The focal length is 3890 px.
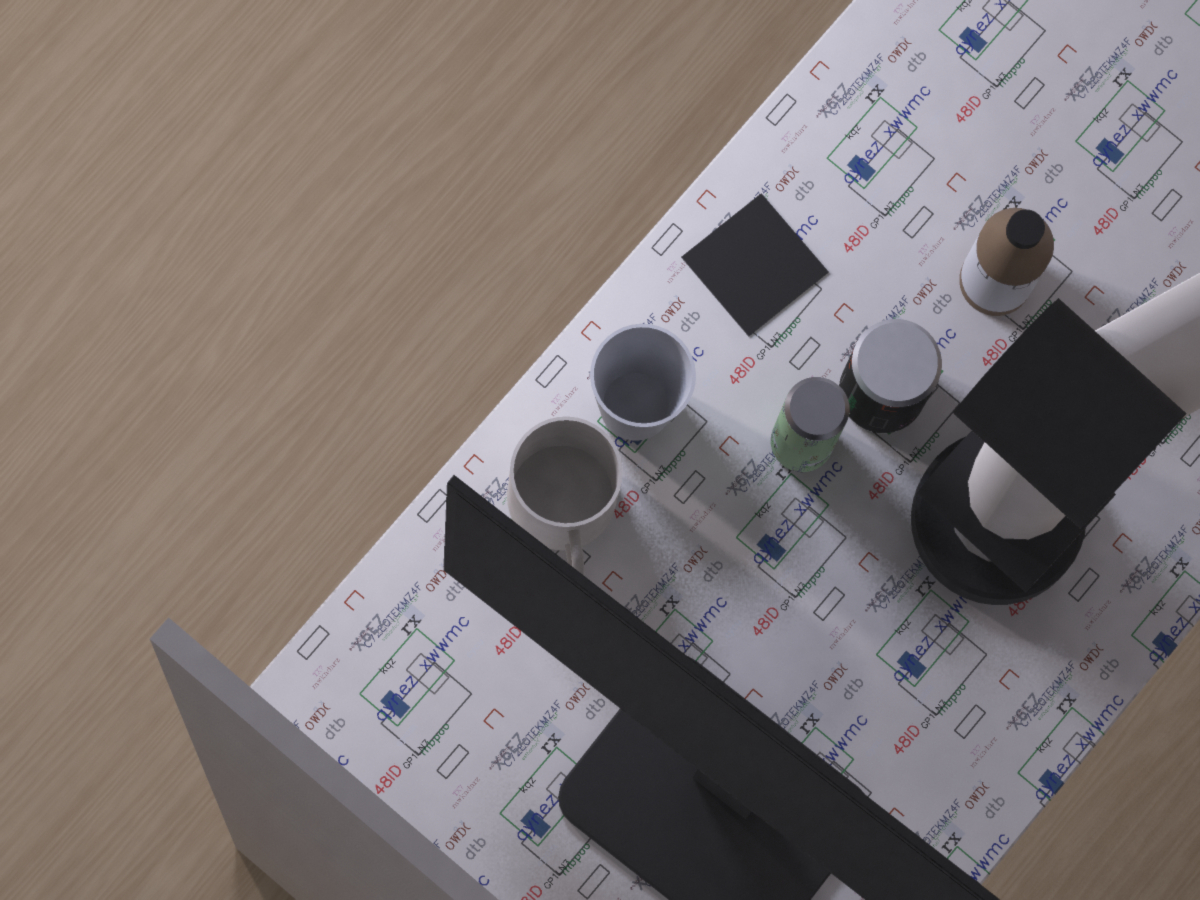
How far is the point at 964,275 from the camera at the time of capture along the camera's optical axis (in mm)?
3282

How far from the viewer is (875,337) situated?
3185mm

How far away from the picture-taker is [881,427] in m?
3.25

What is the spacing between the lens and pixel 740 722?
9.101ft

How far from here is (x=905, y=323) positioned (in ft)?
10.46

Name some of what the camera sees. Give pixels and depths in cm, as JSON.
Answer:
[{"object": "cup", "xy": [641, 380], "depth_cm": 327.7}, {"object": "can", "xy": [809, 424], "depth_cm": 314.2}]

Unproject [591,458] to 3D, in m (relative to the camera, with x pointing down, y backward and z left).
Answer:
(0.007, -3.261, 0.007)

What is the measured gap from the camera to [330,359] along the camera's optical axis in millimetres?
4139

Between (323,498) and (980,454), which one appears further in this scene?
(323,498)

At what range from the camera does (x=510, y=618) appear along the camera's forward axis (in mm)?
3077

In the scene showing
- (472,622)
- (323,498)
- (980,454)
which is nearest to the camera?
(980,454)

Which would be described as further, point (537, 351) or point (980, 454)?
point (537, 351)

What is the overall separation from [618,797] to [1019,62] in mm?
727

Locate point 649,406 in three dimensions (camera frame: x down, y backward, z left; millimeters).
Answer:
(-37, -3273, -42)

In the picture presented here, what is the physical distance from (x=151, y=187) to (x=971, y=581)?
1292mm

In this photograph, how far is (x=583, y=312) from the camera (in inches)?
129.58

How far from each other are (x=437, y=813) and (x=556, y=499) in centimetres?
28.0

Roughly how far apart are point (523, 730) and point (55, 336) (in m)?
1.11
